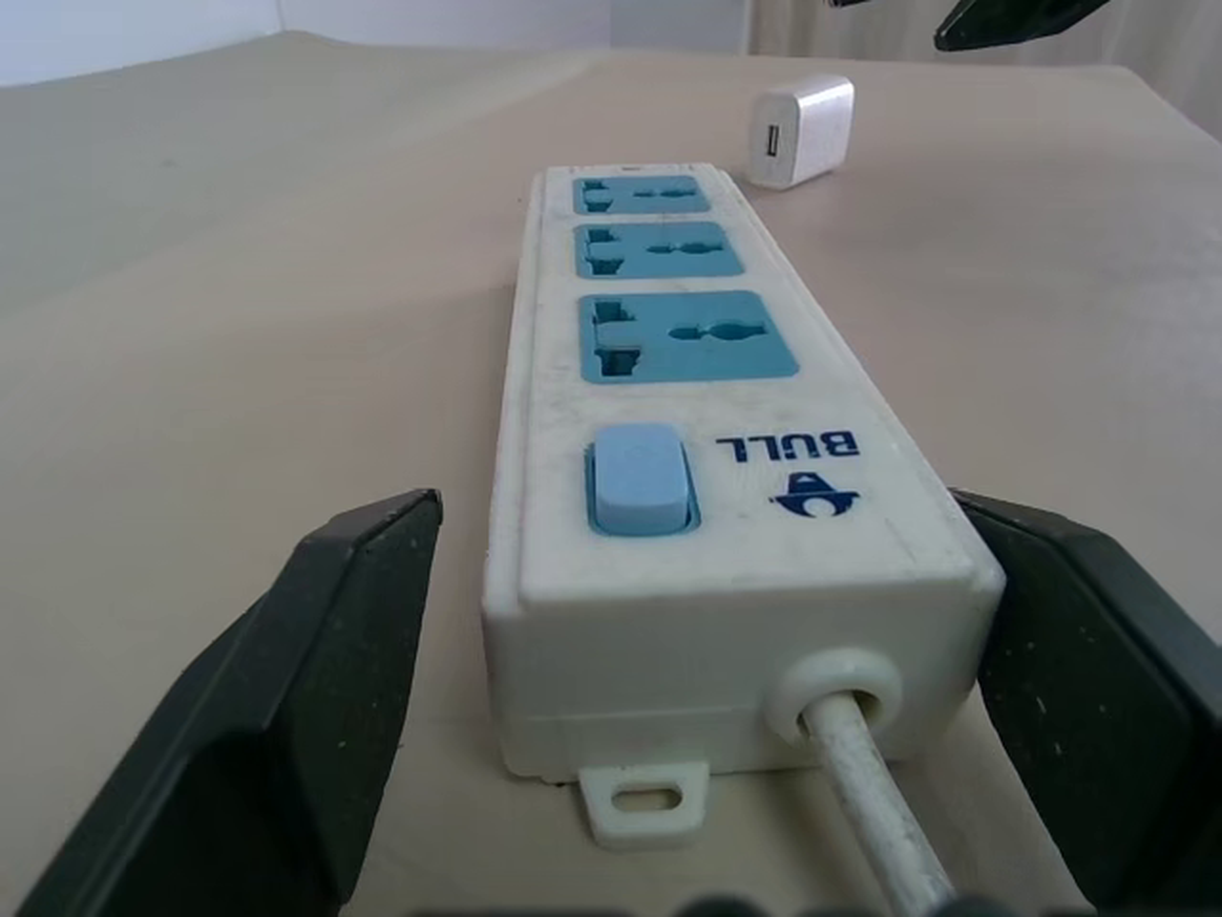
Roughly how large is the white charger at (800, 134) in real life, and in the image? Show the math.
True size ≈ 3.5 cm
Edges: (798, 183), (803, 84)
Size in pixels = √((803 - 798)² + (183 - 84)²) = 99 px
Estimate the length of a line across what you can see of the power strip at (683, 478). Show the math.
True size ≈ 5.3 cm
Edges: (494, 493), (924, 459)
Size in pixels = √((924 - 494)² + (493 - 459)²) = 431 px
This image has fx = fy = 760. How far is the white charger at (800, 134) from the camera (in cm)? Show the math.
Distance from the camera = focal length · true size / size in pixels = 760 · 3.5 / 99 = 26.9 cm
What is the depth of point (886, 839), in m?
0.07
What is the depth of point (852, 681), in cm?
8.1
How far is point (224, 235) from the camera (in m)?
0.27
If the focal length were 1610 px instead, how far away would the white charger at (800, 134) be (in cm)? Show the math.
Distance from the camera = focal length · true size / size in pixels = 1610 · 3.5 / 99 = 56.9 cm
